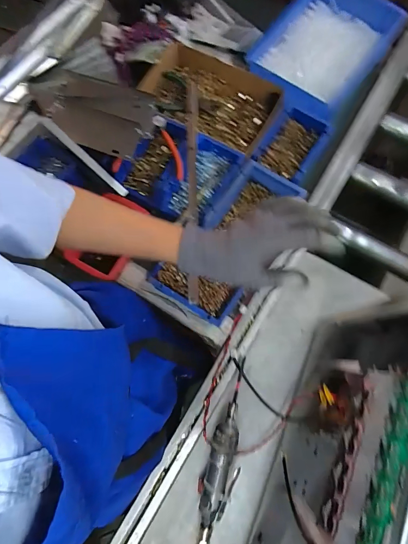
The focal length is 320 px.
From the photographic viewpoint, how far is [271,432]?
1.777ft

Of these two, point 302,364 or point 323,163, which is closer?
point 302,364

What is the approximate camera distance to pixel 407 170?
909 millimetres

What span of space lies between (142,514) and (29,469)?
16.08 inches

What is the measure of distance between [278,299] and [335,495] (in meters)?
0.322

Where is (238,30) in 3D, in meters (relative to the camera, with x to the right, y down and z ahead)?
(0.082, -0.563, 0.760)

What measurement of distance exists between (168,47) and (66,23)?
260 millimetres

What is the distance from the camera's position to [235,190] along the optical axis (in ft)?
1.875

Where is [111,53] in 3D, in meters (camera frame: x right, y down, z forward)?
(-0.197, -0.464, 0.694)

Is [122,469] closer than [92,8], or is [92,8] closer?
[122,469]

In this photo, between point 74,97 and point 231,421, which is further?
point 74,97

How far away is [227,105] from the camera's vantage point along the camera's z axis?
691 millimetres

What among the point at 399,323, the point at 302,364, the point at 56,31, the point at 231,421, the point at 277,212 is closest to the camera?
the point at 277,212

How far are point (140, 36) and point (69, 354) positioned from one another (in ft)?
2.370

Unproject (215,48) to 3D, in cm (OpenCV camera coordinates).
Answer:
(2.7, -51.3, 74.8)

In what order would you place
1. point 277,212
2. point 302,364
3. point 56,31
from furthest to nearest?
point 56,31 → point 302,364 → point 277,212

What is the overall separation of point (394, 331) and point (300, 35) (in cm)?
65.7

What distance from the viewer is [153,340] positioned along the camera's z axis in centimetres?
46.8

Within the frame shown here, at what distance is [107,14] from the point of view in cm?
72.7

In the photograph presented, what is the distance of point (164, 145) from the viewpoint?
65.0 cm

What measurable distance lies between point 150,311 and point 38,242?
0.274m

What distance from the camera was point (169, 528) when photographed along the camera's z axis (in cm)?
50.2

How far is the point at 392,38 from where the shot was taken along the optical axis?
67.4 centimetres
